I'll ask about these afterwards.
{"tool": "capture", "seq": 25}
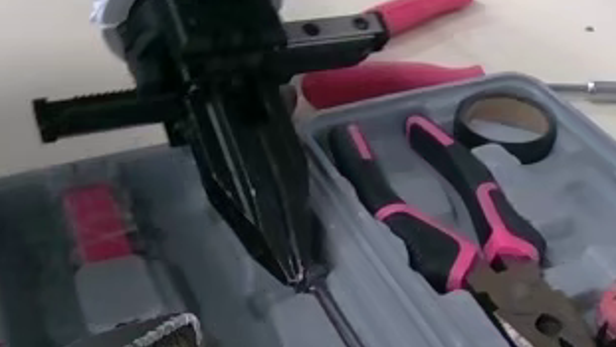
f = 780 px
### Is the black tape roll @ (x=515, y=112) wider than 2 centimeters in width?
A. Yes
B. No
A. Yes

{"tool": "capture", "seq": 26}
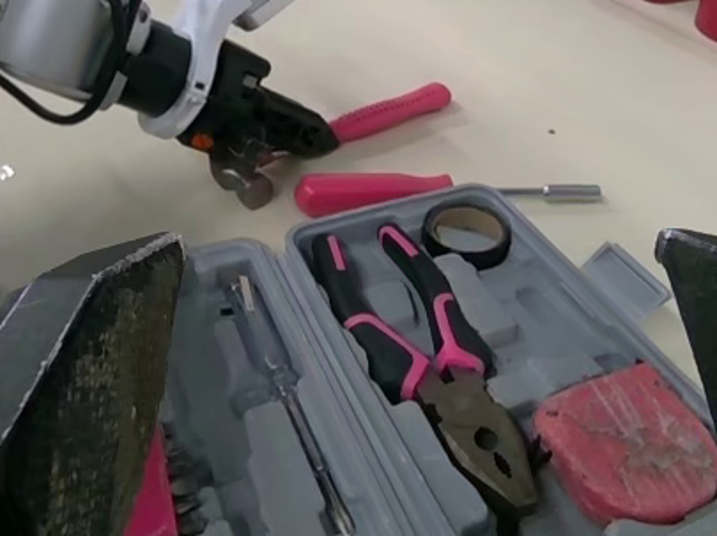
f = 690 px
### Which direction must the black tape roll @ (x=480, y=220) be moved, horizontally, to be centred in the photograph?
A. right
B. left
B. left

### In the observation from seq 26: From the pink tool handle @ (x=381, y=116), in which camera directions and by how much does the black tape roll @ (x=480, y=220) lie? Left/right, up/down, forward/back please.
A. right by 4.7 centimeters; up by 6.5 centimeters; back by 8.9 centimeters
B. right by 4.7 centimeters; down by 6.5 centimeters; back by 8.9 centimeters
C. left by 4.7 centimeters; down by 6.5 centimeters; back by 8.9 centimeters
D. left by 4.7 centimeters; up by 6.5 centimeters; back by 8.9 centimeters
B. right by 4.7 centimeters; down by 6.5 centimeters; back by 8.9 centimeters

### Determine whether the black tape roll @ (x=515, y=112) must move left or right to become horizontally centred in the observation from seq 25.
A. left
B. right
A. left

